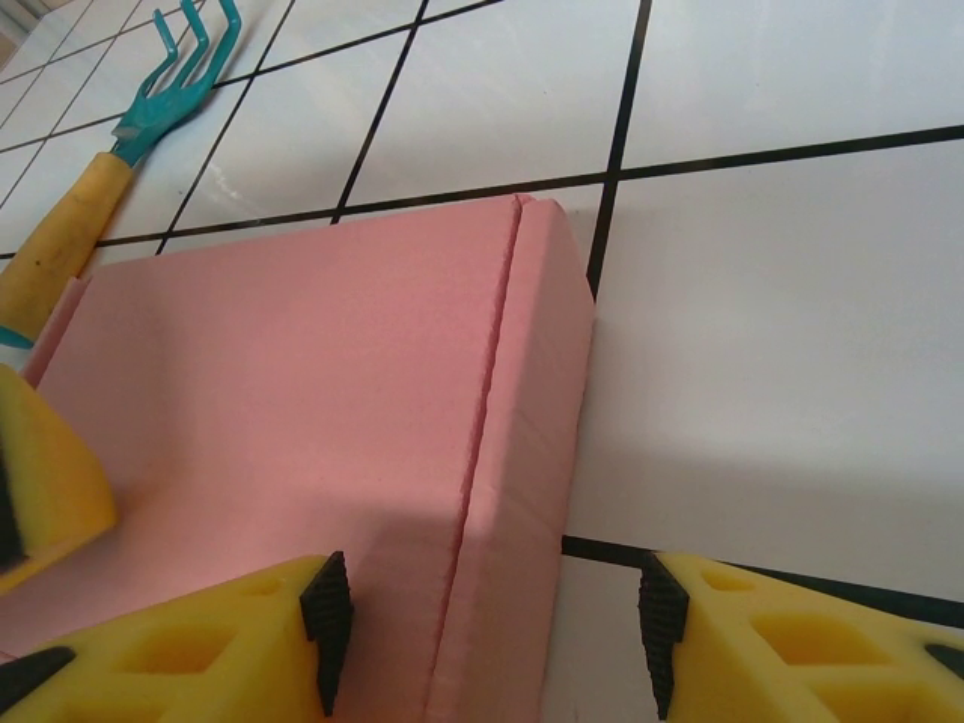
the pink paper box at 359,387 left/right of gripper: Left
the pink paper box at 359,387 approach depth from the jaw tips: 29 millimeters
